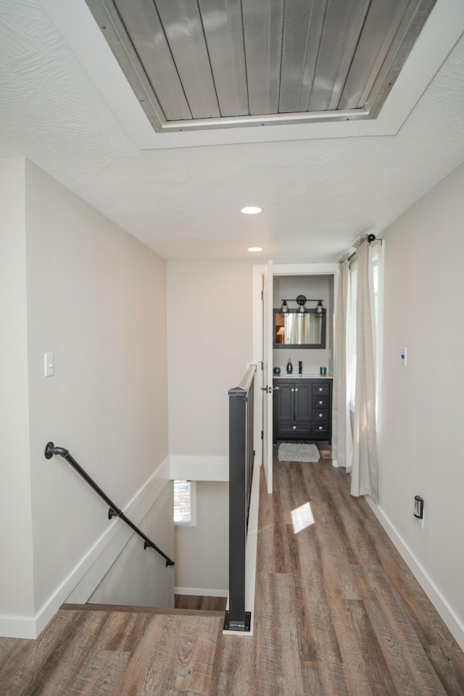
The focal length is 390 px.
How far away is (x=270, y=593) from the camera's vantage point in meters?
2.30

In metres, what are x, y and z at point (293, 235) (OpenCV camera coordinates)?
(0.55, -0.99, 3.46)

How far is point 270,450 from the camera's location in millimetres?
3604

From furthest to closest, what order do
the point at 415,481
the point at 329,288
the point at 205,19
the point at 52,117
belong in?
the point at 329,288, the point at 415,481, the point at 52,117, the point at 205,19

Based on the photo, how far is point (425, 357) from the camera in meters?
2.37

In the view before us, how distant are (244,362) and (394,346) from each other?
81.9 inches

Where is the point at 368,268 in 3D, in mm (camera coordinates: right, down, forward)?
(1141, -663, 3281)

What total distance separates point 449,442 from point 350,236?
2.08 meters

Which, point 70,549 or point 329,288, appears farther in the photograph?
point 329,288

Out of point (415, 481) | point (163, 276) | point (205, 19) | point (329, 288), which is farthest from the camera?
point (329, 288)

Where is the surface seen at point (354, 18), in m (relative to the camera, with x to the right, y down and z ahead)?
(0.34, -0.91, 1.08)

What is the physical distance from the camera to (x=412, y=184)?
224cm

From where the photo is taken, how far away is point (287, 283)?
18.7ft

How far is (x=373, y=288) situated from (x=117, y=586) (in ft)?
10.3

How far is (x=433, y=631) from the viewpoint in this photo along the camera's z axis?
200cm

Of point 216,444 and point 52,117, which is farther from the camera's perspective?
point 216,444

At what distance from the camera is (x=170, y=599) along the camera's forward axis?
184 inches

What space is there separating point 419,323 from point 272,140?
1469 millimetres

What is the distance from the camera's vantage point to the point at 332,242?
375 cm

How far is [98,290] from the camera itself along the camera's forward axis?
2783mm

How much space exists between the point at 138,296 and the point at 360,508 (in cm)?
274

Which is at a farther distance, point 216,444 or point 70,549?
point 216,444

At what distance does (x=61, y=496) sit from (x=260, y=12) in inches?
93.3
